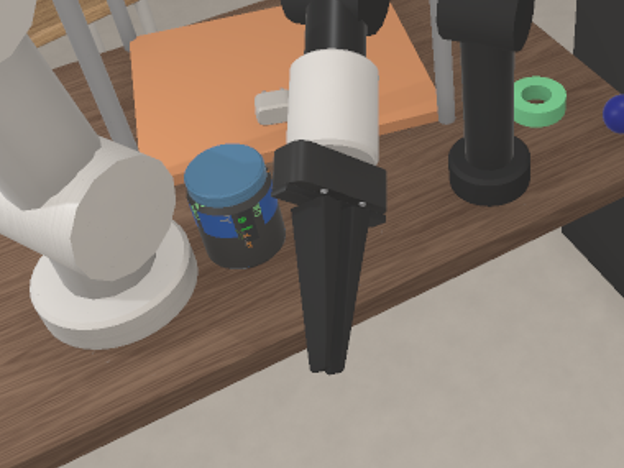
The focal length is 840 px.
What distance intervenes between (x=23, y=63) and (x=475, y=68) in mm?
338

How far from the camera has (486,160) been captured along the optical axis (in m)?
0.753

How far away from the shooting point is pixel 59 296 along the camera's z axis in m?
0.742

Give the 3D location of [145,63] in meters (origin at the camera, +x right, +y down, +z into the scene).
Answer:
(-0.190, -0.198, 1.003)

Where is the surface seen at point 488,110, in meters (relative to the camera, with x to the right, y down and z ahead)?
(0.152, -0.106, 0.711)

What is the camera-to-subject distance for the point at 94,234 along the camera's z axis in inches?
25.69

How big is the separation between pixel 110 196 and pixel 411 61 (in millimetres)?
413

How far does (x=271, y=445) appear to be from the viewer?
4.950 ft

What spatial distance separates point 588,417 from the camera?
1.428 meters

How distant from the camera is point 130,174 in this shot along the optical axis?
2.165 ft

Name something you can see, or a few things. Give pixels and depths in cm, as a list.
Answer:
- plug (271, 107): 87.3 cm
- jar (235, 206): 71.9 cm

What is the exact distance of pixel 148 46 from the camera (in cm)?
102.6

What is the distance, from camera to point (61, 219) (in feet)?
2.094
